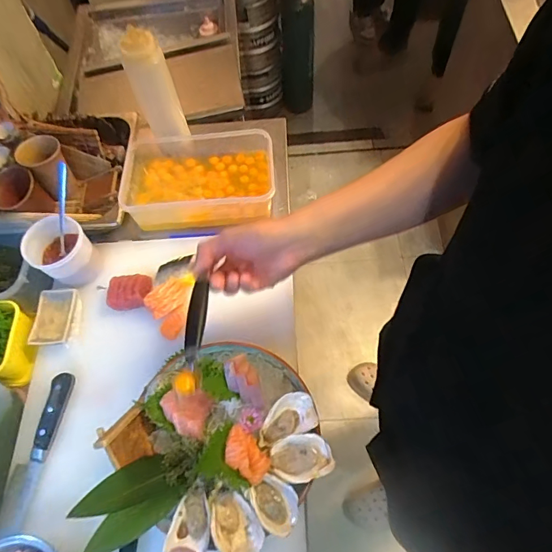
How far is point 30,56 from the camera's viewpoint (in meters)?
1.007

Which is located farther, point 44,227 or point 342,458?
point 342,458

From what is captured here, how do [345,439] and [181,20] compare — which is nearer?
[181,20]

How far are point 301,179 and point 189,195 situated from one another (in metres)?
1.123

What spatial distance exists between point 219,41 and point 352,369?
1073 mm

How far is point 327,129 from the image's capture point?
190.3 cm

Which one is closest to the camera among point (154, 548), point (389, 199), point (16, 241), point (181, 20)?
point (389, 199)

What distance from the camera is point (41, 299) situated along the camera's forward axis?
2.160ft

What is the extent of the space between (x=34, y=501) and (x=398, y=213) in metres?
0.581

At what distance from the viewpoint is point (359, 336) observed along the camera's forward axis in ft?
5.313

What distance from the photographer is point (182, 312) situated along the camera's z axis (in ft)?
2.145

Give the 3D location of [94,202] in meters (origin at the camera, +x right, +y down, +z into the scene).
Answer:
(-0.313, -0.126, 0.732)

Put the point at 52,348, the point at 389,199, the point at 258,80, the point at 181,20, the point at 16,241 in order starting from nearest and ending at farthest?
the point at 389,199 < the point at 52,348 < the point at 16,241 < the point at 181,20 < the point at 258,80

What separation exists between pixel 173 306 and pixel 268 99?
5.152 feet

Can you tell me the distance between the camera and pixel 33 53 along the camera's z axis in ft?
3.301

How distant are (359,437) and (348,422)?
0.194 feet

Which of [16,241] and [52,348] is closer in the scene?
[52,348]

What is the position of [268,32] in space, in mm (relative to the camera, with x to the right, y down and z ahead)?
(-31, -977, 1706)

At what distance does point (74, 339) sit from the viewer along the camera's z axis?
63.8 centimetres

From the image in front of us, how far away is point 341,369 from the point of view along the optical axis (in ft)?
4.829

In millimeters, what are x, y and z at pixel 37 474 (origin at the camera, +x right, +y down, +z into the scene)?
(-316, 263, 564)

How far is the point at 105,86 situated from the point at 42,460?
2.920 ft

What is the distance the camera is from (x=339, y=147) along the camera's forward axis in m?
1.924
